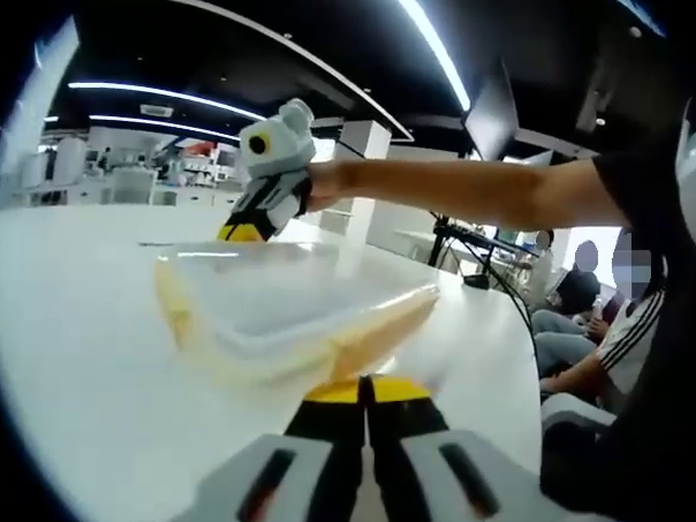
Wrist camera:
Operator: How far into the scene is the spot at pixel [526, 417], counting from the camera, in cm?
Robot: The spot at pixel [526, 417] sits about 12.8 centimeters away.
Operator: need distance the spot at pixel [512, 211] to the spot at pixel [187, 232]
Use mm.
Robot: Around 573 millimeters.
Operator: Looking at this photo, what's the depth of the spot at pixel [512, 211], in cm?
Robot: Its depth is about 23.7 centimeters.
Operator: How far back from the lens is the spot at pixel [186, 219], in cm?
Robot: About 53.3 centimeters.
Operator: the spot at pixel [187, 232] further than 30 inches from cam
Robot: No.
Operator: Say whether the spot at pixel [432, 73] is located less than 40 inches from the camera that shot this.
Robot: No.
